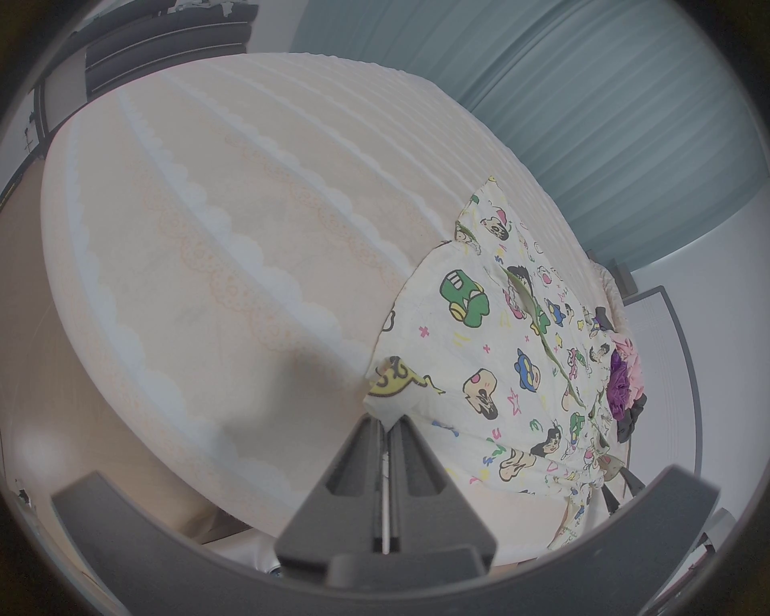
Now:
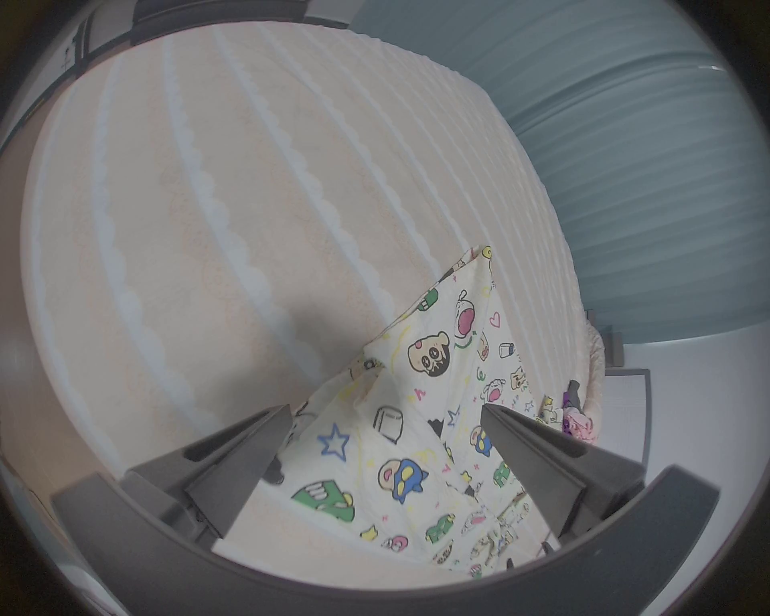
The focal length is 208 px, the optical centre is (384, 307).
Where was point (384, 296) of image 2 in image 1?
[431, 214]
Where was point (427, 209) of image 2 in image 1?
[432, 161]
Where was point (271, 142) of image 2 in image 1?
[304, 121]
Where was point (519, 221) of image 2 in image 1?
[500, 172]
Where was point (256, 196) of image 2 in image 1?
[311, 150]
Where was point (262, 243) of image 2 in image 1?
[330, 177]
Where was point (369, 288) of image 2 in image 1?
[419, 208]
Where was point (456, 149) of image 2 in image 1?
[431, 124]
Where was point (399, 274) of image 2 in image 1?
[434, 201]
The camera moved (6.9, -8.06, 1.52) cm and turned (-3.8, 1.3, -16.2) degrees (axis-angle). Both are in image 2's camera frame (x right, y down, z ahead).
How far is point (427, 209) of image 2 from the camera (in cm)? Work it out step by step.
Same point in image 1: (432, 161)
Lens distortion: too large to triangulate
Depth by eye ~ 22.6 cm
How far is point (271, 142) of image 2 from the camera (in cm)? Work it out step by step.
Same point in image 1: (304, 121)
Lens distortion: too large to triangulate
Depth by eye ~ 13.5 cm
